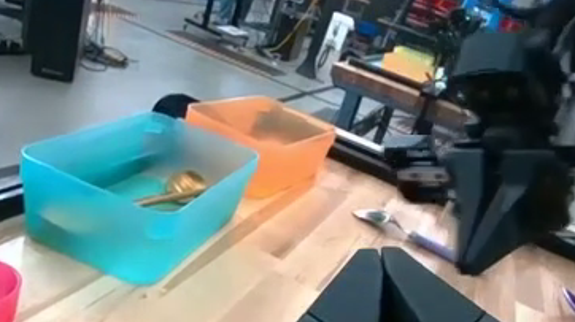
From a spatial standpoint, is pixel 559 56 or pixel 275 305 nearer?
pixel 559 56

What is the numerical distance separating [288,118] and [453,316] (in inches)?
26.52

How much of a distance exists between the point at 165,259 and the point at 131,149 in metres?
0.17

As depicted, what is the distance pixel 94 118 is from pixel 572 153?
309.8 cm

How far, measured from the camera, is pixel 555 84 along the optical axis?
0.30 meters

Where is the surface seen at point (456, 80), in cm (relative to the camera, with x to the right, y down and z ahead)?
(10.5, -5.0, 31.3)

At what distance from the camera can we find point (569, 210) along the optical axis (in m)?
0.29

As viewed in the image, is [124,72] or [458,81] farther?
[124,72]

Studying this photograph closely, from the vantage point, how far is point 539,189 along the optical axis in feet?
0.96

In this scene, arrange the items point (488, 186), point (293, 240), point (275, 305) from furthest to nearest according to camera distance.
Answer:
point (293, 240) → point (275, 305) → point (488, 186)

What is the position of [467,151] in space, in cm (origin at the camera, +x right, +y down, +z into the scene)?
(11.4, -0.6, 31.8)

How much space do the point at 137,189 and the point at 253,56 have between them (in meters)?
5.09

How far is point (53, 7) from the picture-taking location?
3.42 meters

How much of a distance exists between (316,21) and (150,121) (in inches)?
183.48

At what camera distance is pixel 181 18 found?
5700 mm

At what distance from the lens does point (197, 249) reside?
0.45m

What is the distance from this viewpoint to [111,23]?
5.14 meters

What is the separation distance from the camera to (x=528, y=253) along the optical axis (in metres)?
0.66

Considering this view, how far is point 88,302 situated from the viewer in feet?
1.15

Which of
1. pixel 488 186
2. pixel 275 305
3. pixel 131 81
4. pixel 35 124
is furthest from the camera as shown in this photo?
pixel 131 81

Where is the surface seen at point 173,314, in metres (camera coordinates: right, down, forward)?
(-0.078, 0.107, 0.360)

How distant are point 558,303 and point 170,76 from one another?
4014 mm

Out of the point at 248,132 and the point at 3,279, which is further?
the point at 248,132
